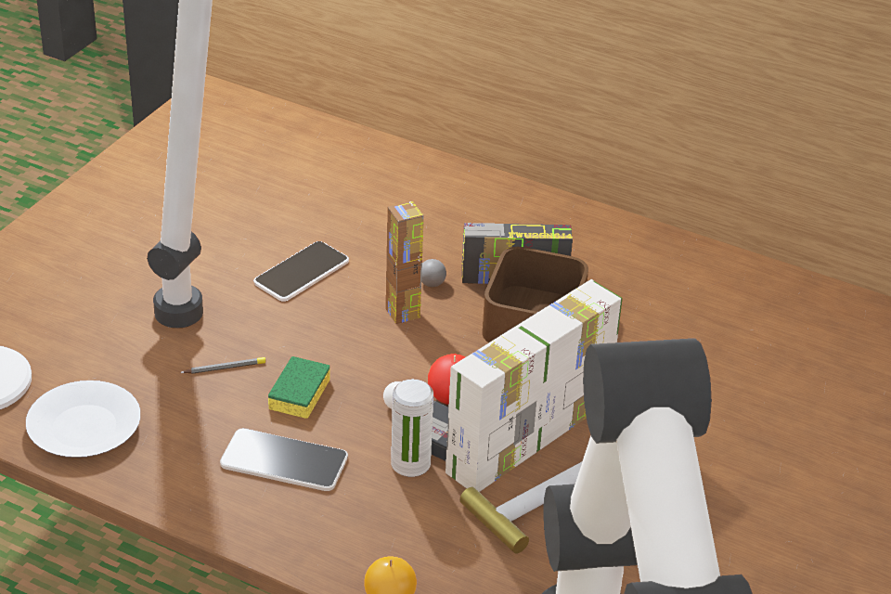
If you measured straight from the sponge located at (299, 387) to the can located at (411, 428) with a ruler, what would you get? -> 22 cm
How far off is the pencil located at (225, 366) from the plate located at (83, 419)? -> 22 cm
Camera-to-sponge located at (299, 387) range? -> 239 cm
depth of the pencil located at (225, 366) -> 246 cm
